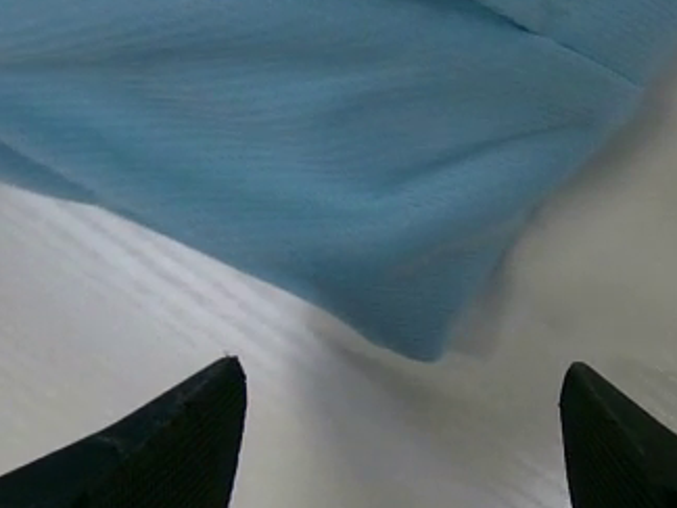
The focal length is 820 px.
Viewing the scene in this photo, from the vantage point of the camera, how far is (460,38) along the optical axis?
136mm

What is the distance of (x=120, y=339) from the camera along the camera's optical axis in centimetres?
18.3

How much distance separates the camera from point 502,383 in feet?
0.539

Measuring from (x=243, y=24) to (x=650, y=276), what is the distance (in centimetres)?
8.8

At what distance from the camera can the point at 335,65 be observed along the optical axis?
0.142 meters

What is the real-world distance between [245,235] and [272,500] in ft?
0.215

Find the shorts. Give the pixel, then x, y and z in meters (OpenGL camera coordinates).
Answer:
(266, 53), at (-0.012, 0.034, -0.144)

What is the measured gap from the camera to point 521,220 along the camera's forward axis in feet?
0.501

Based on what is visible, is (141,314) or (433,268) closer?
(433,268)

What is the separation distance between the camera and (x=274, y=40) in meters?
0.142

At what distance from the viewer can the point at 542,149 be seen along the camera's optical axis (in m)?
0.143

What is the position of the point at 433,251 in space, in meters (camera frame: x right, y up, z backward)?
(0.018, 0.000, -0.151)

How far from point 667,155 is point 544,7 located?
3.7 cm

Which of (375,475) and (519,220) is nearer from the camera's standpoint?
(519,220)

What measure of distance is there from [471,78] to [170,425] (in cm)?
7.4

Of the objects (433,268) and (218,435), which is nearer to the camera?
(218,435)

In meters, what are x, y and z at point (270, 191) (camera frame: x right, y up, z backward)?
(-0.012, 0.011, -0.152)

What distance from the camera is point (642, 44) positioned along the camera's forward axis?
13.7 cm
